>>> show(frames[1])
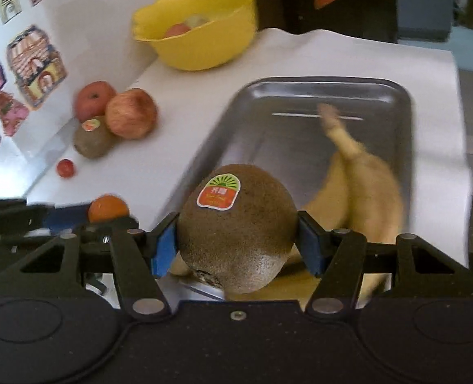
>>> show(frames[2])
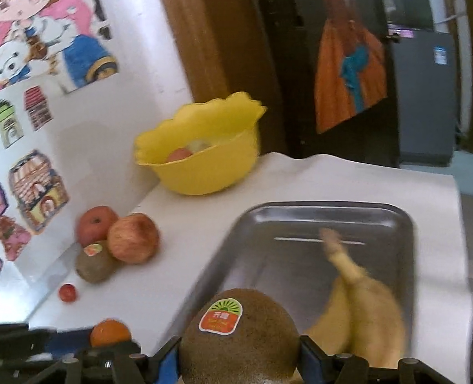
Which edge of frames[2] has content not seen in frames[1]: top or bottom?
Top.
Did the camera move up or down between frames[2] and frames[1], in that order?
Down.
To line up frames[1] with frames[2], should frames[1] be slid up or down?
Down.
